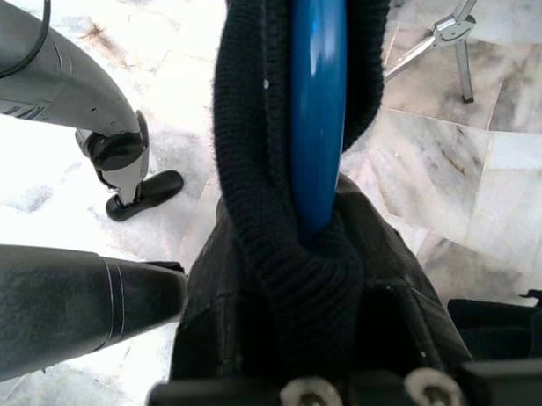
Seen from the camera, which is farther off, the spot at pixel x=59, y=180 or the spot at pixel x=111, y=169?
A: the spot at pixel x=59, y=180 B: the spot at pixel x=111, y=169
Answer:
A: the spot at pixel x=59, y=180
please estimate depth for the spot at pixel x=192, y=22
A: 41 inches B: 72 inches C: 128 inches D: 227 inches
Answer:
A: 41 inches
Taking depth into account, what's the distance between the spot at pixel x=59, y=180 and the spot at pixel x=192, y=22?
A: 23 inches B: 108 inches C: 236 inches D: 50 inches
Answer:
A: 23 inches
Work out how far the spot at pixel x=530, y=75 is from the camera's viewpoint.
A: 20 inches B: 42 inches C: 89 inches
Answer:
B: 42 inches
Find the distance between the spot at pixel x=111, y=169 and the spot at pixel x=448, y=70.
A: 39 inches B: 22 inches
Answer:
A: 39 inches
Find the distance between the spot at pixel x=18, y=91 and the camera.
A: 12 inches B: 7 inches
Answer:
A: 12 inches
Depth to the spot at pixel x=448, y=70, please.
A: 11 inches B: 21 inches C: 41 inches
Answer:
C: 41 inches
